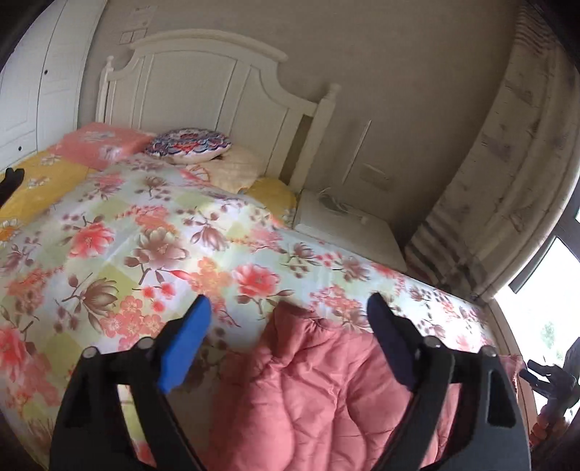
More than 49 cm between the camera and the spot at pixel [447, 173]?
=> yep
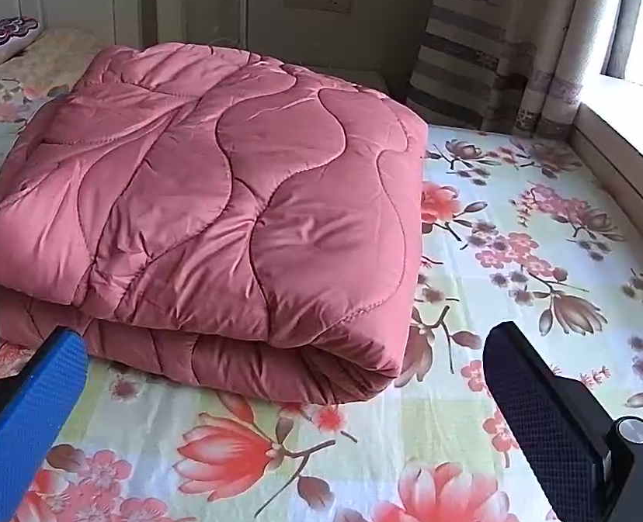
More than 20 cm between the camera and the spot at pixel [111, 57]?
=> yep
